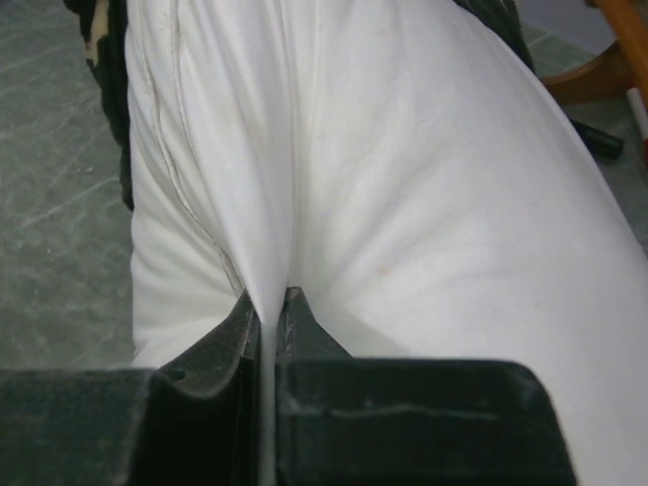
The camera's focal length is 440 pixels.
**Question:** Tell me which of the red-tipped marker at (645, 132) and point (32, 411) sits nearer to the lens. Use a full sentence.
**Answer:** From the camera's viewpoint, the closer of the red-tipped marker at (645, 132) and point (32, 411) is point (32, 411).

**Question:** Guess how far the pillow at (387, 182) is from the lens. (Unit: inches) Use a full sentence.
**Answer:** In camera coordinates, the pillow at (387, 182) has a depth of 6.1 inches.

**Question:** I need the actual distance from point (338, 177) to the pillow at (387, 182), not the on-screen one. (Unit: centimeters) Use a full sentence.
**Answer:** The real-world distance between point (338, 177) and the pillow at (387, 182) is approximately 1.7 centimeters.

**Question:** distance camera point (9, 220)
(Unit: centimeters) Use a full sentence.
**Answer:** The z-distance from the camera to point (9, 220) is 45.2 centimeters.

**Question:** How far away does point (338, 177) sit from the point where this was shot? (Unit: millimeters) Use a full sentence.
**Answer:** The z-distance from the camera to point (338, 177) is 157 millimeters.

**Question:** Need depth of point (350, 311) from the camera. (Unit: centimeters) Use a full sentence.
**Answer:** Looking through the camera, point (350, 311) is about 14.3 centimeters away.

